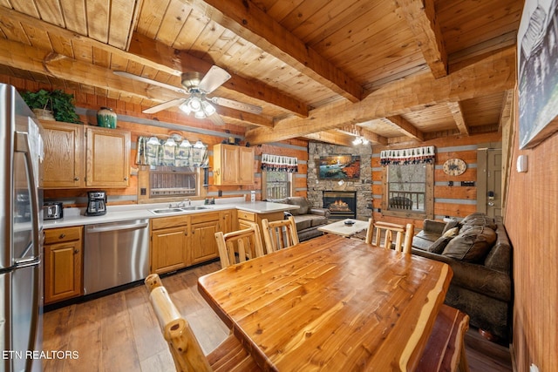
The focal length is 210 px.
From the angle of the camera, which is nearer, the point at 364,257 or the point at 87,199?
the point at 364,257

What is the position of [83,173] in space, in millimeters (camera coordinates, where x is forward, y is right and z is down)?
(2623, -2430, -152)

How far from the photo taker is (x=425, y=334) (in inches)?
34.2

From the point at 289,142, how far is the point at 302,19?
4.16m

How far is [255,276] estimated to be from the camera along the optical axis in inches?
53.1

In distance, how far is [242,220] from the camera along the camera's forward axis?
3.72m

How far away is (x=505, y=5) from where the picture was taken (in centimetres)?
139

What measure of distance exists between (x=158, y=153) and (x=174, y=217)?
1.14 m

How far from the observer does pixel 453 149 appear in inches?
192

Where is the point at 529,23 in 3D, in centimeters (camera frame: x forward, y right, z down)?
(97, 115, -75)

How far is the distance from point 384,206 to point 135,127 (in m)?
5.92

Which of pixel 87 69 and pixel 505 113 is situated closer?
pixel 87 69

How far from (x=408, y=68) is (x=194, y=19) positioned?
200cm

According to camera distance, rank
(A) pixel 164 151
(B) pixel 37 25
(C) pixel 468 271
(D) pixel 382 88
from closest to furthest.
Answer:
(B) pixel 37 25, (C) pixel 468 271, (D) pixel 382 88, (A) pixel 164 151

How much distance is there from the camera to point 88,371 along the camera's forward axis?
1583 mm

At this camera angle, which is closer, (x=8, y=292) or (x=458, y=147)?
(x=8, y=292)

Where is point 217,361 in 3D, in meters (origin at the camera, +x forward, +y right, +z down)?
(1.07, -0.31, 0.88)

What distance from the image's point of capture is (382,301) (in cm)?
108

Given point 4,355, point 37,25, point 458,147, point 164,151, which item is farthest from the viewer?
point 458,147

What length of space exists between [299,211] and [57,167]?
4083mm

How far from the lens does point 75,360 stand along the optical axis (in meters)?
1.67

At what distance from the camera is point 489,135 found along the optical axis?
4.45 metres

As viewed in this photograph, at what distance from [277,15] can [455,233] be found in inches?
122
